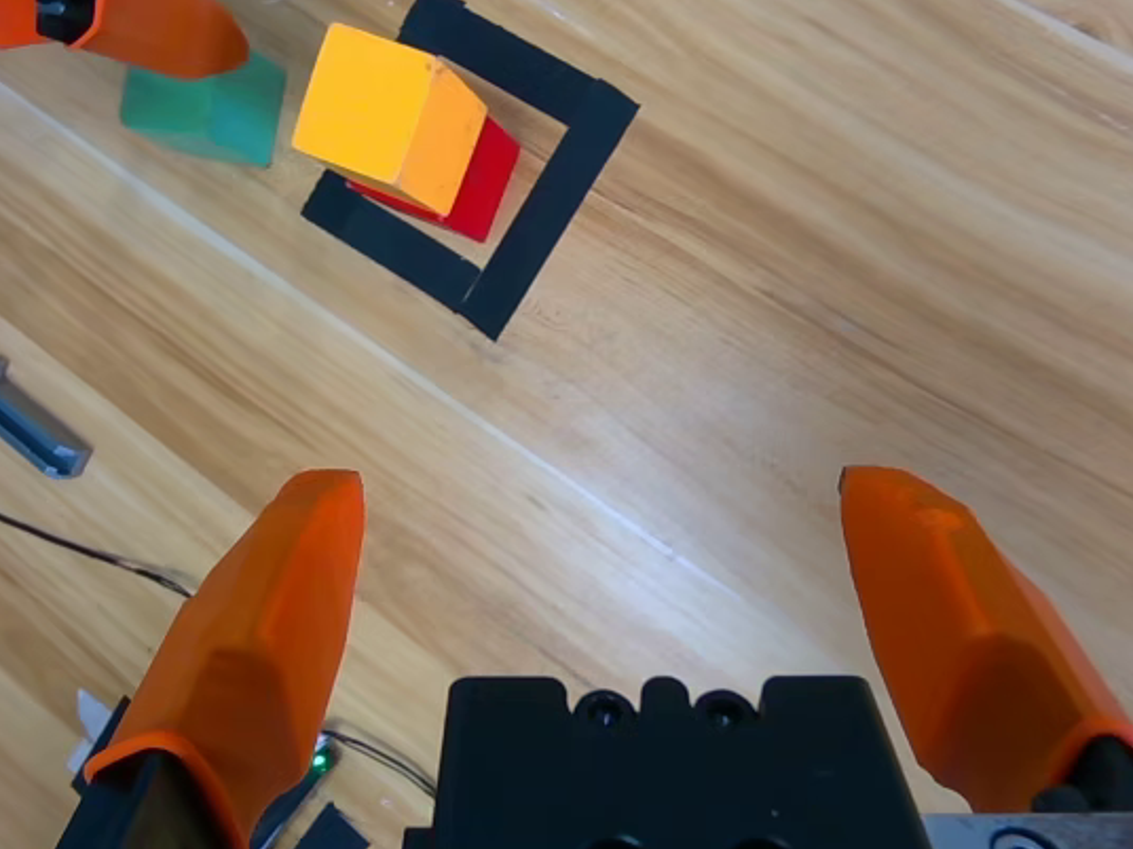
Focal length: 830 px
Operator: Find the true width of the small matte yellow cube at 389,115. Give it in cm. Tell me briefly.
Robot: 5.2 cm, roughly.
